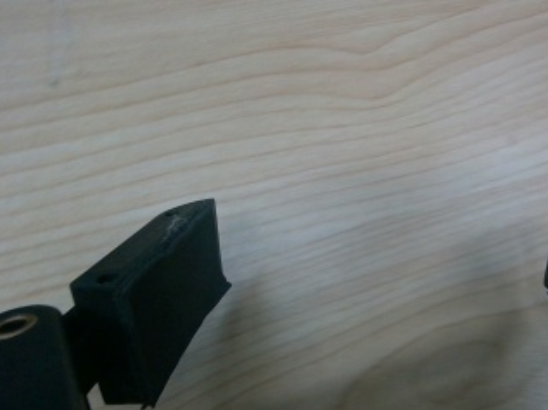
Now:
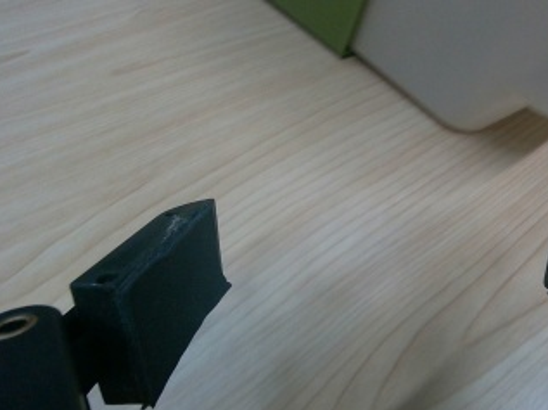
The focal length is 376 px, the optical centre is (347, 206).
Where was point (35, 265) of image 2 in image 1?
[388, 48]
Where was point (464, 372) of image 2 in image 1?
out of view
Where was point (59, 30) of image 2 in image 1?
out of view
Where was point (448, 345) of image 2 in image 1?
out of view
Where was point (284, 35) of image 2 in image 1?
out of view
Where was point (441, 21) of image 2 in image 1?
out of view
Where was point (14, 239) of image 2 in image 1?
[364, 23]
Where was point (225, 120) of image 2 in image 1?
out of view
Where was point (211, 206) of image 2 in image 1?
on the gripper
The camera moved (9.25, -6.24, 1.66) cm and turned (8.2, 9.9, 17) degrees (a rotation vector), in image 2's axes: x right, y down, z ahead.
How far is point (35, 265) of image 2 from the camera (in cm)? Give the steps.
Same point in image 1: (388, 48)
Lens distortion: small
Without the rotation = (388, 48) rotated by (-8.2, -9.9, -17) degrees = (285, 111)
Disparity in x = 285 − 35 = 250 px
Pixels from centre = 285 − 347 = -62 px
Depth = (focal length × move right − pixels from centre × move ahead) ÷ disparity = (376 × 9.25 − (-62) × 1.66) ÷ 250 = (3478 − (-102.92)) ÷ 250 = 3580.92 ÷ 250 = 14.3 cm
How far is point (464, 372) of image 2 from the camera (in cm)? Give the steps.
Same point in image 1: out of view, so can't triangulate
Estimated depth ≈ 11.9 cm
